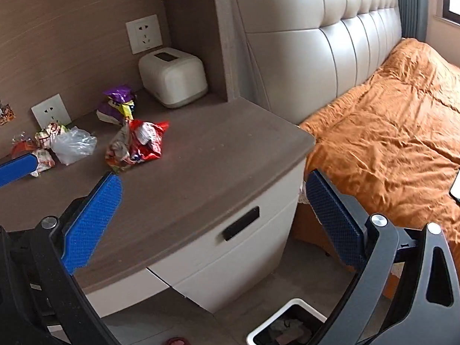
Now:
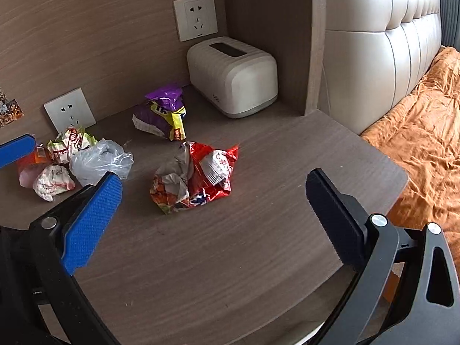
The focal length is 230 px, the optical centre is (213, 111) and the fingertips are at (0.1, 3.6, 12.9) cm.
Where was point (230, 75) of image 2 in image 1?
[163, 74]
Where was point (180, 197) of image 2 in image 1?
[123, 157]
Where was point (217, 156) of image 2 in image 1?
[146, 126]
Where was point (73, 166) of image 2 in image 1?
[53, 146]
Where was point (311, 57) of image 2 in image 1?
[223, 54]
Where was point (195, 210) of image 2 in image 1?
[136, 167]
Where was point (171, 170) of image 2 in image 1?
[118, 139]
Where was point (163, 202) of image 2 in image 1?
[114, 164]
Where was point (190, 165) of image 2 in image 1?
[130, 134]
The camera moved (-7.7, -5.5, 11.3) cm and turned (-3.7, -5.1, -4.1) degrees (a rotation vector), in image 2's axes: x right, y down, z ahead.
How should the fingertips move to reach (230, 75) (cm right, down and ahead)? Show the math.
Same point in image 1: (163, 74)
Lens distortion: small
Without the rotation = (163, 74) rotated by (3.7, 5.1, 4.1) degrees = (187, 56)
Disparity in x = 187 - 230 = -43 px
Pixels from centre = 187 - 213 = -26 px
Depth = (focal length × move right - pixels from centre × move ahead) / disparity = (230 × (-7.7) - (-26) × 11.3) / (-43) = (-1771 - (-293.8)) / (-43) = -1477.2 / (-43) = 34.4 cm
Right of the camera = (x - centre x) × depth / focal length = (230 - 213) × 34.4 / 230 = 2.5 cm
Down from the camera = (y - centre y) × depth / focal length = (75 - 111) × 34.4 / 230 = -5.4 cm
Offset = (right, down, depth) - fingertips = (2.5, -5.4, 34.4) - (0.1, 3.6, 12.9) = (2.4, -9.0, 21.5) cm
Is that point where the fingertips would close? no
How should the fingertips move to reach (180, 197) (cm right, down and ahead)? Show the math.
Same point in image 1: (123, 157)
Lens distortion: small
Without the rotation = (123, 157) rotated by (3.7, 5.1, 4.1) degrees = (144, 135)
Disparity in y = 135 - 197 = -62 px
Pixels from centre = 135 - 111 = 24 px
Depth = (focal length × move down - pixels from centre × move ahead) / disparity = (230 × (-5.5) - 24 × 11.3) / (-62) = (-1265 - 271.2) / (-62) = -1536.2 / (-62) = 24.8 cm
Right of the camera ≈ -3.8 cm
Down from the camera ≈ 9.9 cm
Offset = (right, down, depth) - fingertips = (-3.8, 9.9, 24.8) - (0.1, 3.6, 12.9) = (-3.9, 6.3, 11.9) cm
Is that point where the fingertips would close? no
